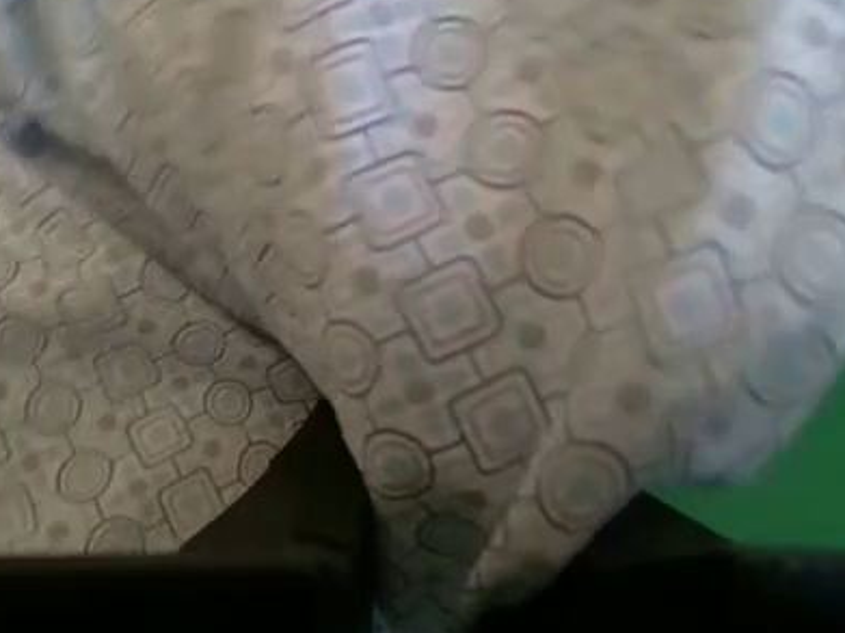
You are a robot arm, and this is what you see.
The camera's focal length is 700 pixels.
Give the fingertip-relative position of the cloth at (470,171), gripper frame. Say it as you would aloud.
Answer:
right by zero centimetres / up by four centimetres / back by two centimetres
